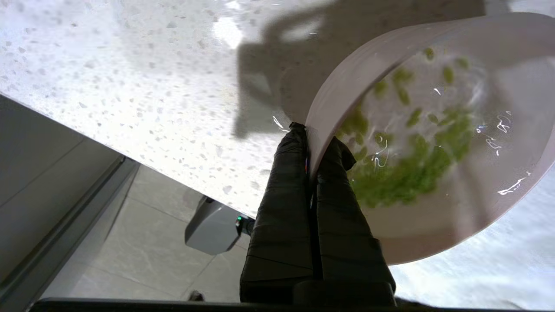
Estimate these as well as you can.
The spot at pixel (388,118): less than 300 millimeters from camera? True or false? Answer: true
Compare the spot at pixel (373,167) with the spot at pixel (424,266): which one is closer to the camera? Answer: the spot at pixel (373,167)
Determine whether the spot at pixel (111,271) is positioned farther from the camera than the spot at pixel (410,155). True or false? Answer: true
